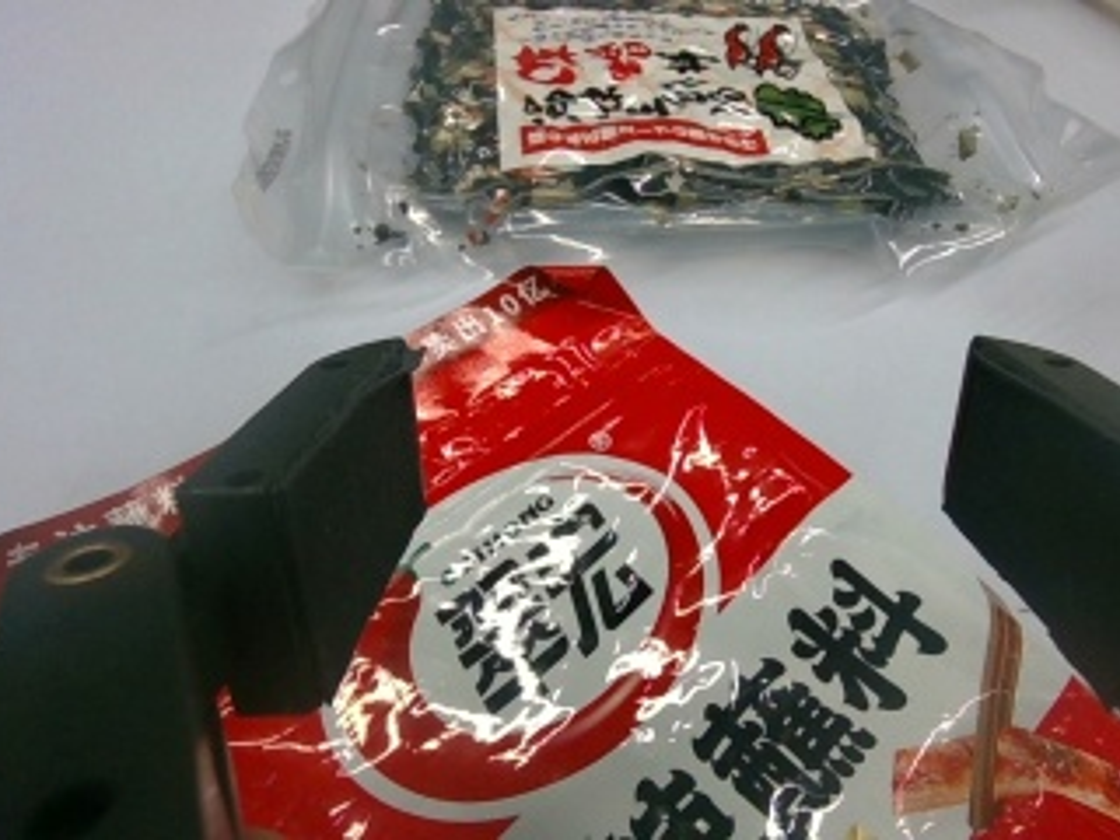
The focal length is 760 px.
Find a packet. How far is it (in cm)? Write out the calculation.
Location: (572, 124)
Opposite edges: (247, 128), (1111, 138)
Apparent size = sqrt((1111 - 247)^2 + (138 - 128)^2) = 864 px
True size: about 27.3 cm
Depth = focal length * true size / apparent size = 760 * 27.3 / 864 = 24.0 cm
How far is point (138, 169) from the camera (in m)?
0.229
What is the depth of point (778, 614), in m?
0.155
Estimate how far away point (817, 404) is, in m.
0.200
